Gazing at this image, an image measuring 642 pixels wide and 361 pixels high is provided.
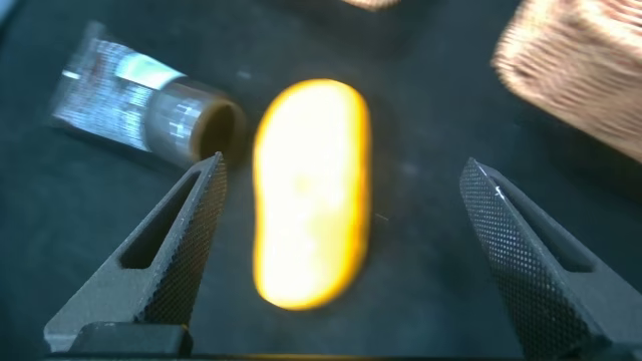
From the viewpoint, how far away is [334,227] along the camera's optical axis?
15.7 centimetres

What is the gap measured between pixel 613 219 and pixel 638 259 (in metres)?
0.025

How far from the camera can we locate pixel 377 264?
192 millimetres

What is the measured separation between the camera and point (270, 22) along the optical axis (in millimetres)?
212

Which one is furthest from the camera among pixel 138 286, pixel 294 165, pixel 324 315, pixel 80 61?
pixel 80 61

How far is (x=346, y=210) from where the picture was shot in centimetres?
15.7

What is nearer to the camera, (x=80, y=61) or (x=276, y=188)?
(x=276, y=188)

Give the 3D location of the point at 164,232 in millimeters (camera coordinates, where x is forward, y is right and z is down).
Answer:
(91, -43, 14)

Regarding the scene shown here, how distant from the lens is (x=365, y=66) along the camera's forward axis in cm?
20.4

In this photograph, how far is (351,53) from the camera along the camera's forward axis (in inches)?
8.08

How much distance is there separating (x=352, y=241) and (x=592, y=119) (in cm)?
15.3

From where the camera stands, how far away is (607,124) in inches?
6.97

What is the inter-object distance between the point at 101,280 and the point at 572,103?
0.229 meters

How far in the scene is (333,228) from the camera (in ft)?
0.516

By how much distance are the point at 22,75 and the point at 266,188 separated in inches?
8.03

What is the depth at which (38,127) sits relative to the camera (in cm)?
22.0

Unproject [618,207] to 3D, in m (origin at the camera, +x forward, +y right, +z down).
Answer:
(0.185, 0.172, 0.013)

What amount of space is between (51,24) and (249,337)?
25.3 centimetres

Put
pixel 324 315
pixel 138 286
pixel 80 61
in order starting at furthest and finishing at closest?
pixel 80 61
pixel 324 315
pixel 138 286

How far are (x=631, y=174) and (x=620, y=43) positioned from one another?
0.095 meters

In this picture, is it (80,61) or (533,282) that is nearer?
(533,282)

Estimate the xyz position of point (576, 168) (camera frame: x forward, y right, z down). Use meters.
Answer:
(0.189, 0.151, -0.009)

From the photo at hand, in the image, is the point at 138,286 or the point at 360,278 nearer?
the point at 138,286
